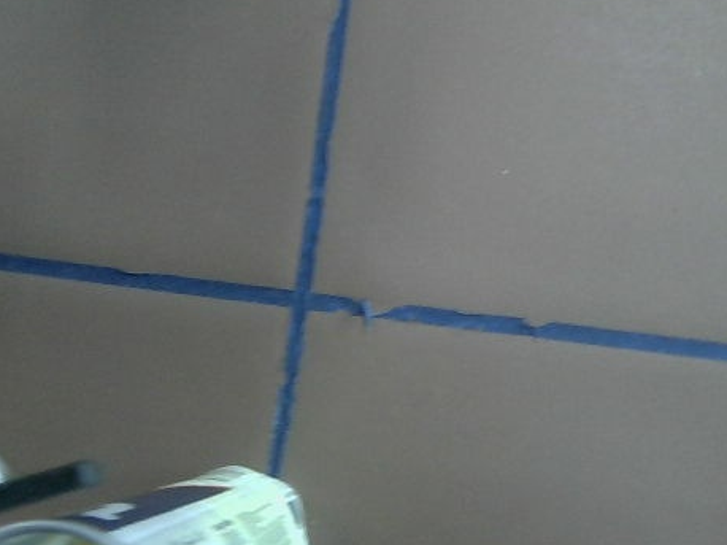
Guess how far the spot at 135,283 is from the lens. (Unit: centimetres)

Approx. 42.1 centimetres.

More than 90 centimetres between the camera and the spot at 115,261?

No.

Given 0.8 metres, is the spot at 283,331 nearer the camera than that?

Yes.

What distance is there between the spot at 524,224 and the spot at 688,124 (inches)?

Approx. 4.3 inches.

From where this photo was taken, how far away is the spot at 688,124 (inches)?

Approx. 16.0 inches.

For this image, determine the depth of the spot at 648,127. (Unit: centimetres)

Approx. 40.7 centimetres.

